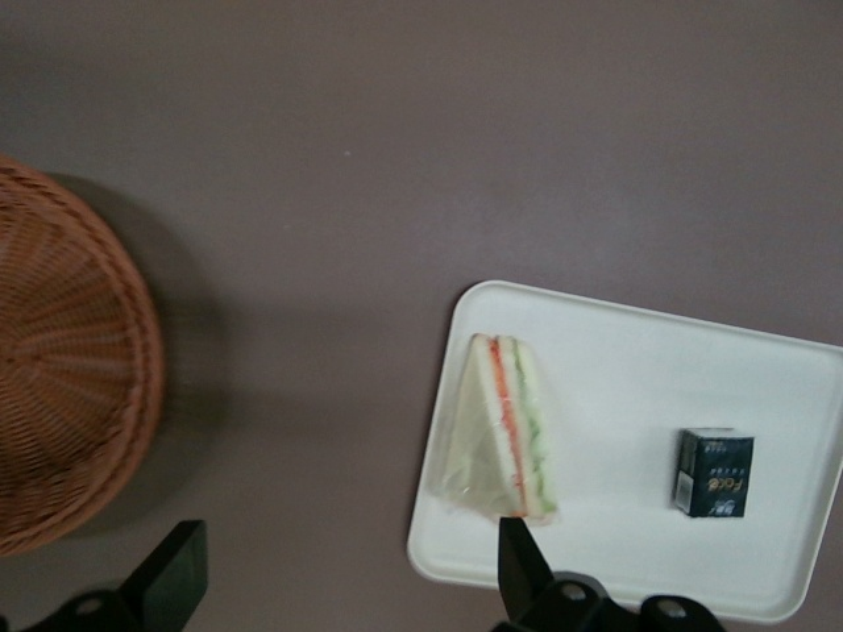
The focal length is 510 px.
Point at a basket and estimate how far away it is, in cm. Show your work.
Position in the image: (81, 335)
Endpoints: (81, 202), (81, 523)
Size in pixels = 523 - 202 = 321 px
Physical size ≈ 22.9 cm
Distance from the camera = focal length × physical size / size in pixels = 510 × 22.9 / 321 = 36.4 cm
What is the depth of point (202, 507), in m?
0.434
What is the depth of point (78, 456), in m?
0.407
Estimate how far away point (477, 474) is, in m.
0.402
